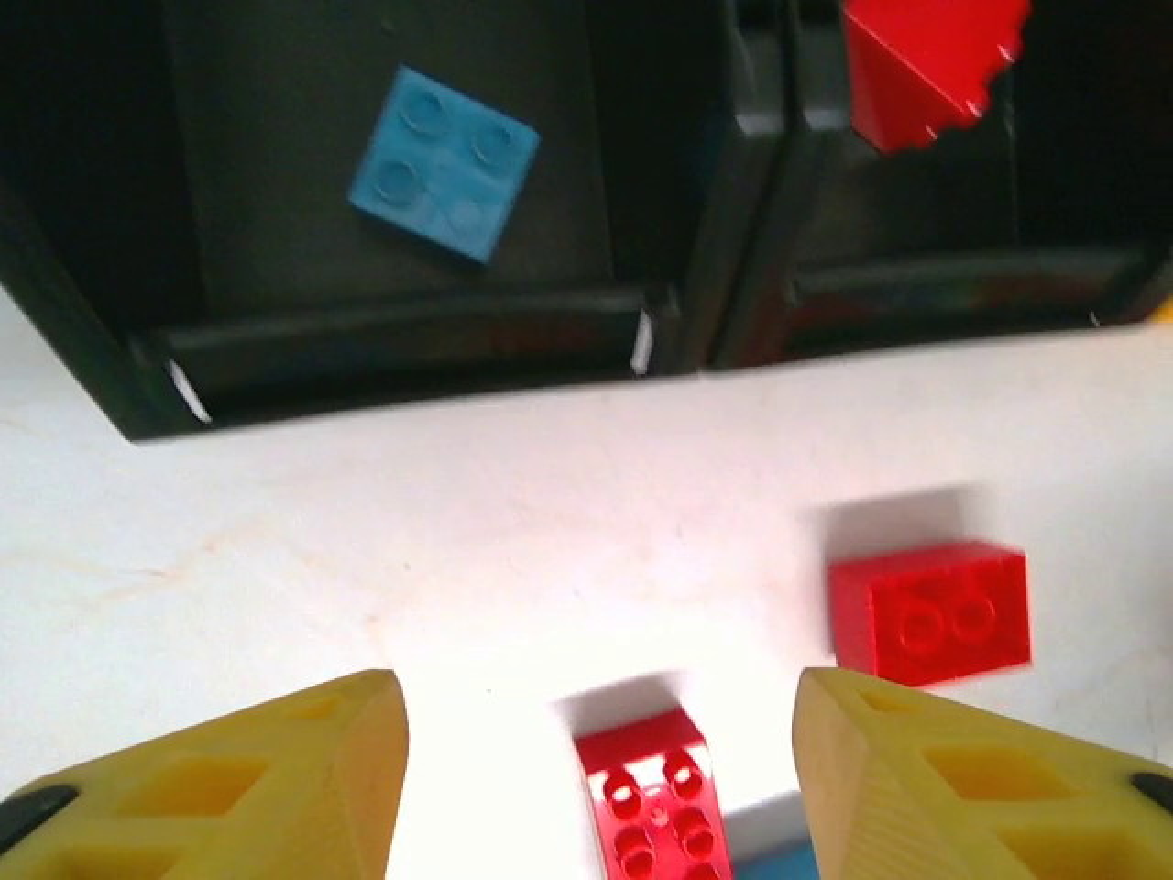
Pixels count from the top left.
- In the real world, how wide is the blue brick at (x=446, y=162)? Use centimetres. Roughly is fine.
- My estimate is 3 cm.
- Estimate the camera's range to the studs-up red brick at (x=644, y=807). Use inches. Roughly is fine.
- The depth is 7 in.
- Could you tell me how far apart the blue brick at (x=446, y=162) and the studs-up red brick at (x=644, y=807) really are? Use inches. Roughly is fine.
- Estimated: 6 in.
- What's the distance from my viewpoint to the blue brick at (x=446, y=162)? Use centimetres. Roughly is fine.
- I'd say 16 cm.
